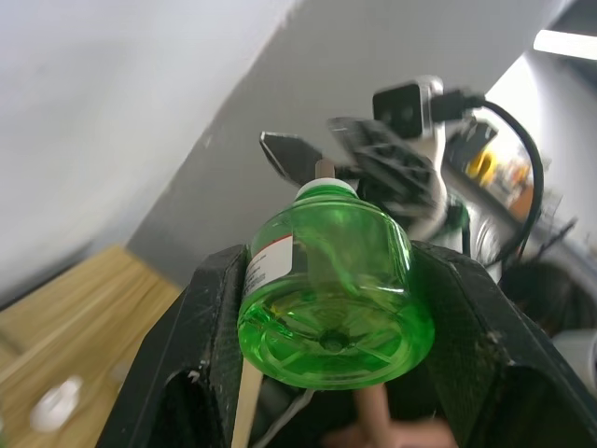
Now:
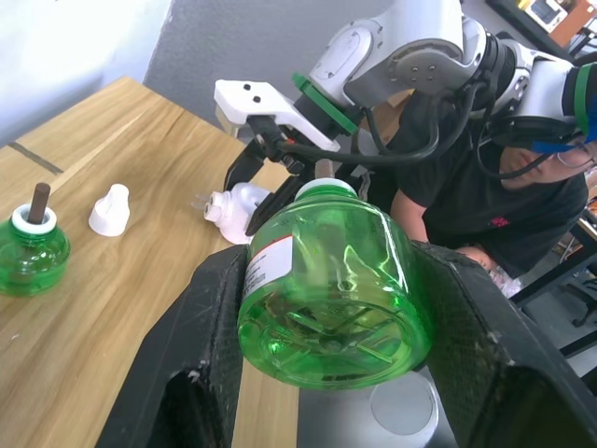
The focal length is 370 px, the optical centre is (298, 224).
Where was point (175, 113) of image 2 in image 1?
[150, 282]
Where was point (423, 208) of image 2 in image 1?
hidden
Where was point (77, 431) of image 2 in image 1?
out of view
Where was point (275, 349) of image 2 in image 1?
moved
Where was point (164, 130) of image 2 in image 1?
[135, 301]
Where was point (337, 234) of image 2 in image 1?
moved
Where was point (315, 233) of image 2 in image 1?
moved
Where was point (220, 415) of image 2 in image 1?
on the gripper
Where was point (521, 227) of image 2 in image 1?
hidden
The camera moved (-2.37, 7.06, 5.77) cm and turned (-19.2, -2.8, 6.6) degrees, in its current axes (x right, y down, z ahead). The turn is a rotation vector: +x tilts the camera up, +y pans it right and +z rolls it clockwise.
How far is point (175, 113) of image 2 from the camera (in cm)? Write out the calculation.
Same point in image 1: (150, 282)
Lens distortion: small
Corrected for the turn = (150, 282) rotated by (19.2, 2.8, -6.6) degrees = (171, 173)
Shift in y = 173 - 113 = 60 px
Pixels from centre = 173 - 224 = -51 px
Depth = (focal length * move down - pixels from centre * move ahead) / shift = (370 * 7.06 - (-51) * 5.77) / 60 = (2612.2 - (-294.27)) / 60 = 2906.47 / 60 = 48.4 cm
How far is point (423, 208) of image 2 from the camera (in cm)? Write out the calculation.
Same point in image 1: hidden, so can't triangulate
Depth ≈ 92.4 cm
